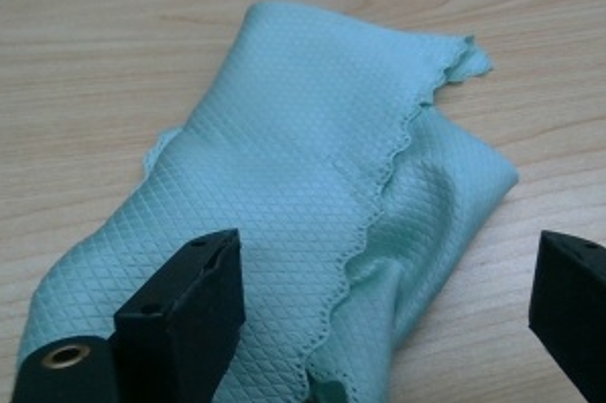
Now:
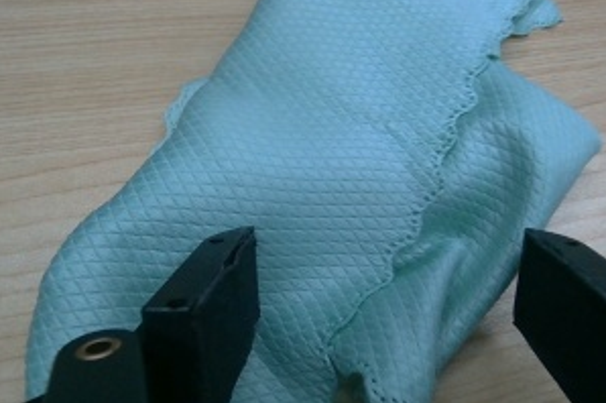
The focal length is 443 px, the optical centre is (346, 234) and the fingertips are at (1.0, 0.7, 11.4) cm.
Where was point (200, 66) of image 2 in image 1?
[175, 115]
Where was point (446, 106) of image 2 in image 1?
[385, 146]
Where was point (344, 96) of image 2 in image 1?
[297, 140]
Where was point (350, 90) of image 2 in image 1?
[303, 135]
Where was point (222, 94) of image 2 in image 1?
[193, 142]
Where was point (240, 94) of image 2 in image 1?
[209, 141]
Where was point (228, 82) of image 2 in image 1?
[198, 131]
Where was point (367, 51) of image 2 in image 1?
[317, 102]
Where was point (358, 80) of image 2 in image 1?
[310, 126]
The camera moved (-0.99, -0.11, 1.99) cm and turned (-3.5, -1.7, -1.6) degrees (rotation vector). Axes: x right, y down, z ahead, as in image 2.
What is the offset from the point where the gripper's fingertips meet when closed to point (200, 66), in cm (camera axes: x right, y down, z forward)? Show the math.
In image 1: (175, 115)
Lens distortion: small
Without the rotation = (175, 115) rotated by (3.5, 1.7, 1.6) degrees = (191, 82)
Disparity in y = 82 - 66 = 16 px
Pixels from centre = 82 - 234 = -152 px
Depth = (focal length * move down - pixels from centre * move ahead) / disparity = (443 * (-0.11) - (-152) * 1.99) / 16 = (-48.73 - (-302.48)) / 16 = 253.75 / 16 = 15.9 cm
Right of the camera = (x - centre x) * depth / focal length = (200 - 346) * 15.9 / 443 = -5.2 cm
Down from the camera = (y - centre y) * depth / focal length = (66 - 234) * 15.9 / 443 = -6.0 cm
Offset = (right, down, depth) - fingertips = (-5.2, -6.0, 15.9) - (1.0, 0.7, 11.4) = (-6.2, -6.7, 4.5) cm
Would the fingertips close on that exact spot? no
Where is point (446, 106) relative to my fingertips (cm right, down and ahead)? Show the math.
In image 1: (385, 146)
Lens distortion: small
Without the rotation = (385, 146) rotated by (3.5, 1.7, 1.6) degrees = (402, 118)
Disparity in x = 402 - 446 = -44 px
Pixels from centre = 402 - 346 = 56 px
Depth = (focal length * move right - pixels from centre * move ahead) / disparity = (443 * (-0.99) - 56 * 1.99) / (-44) = (-438.57 - 111.44) / (-44) = -550.01 / (-44) = 12.5 cm
Right of the camera = (x - centre x) * depth / focal length = (446 - 346) * 12.5 / 443 = 2.8 cm
Down from the camera = (y - centre y) * depth / focal length = (106 - 234) * 12.5 / 443 = -3.6 cm
Offset = (right, down, depth) - fingertips = (2.8, -3.6, 12.5) - (1.0, 0.7, 11.4) = (1.8, -4.3, 1.1) cm
Would the fingertips close on that exact spot? no
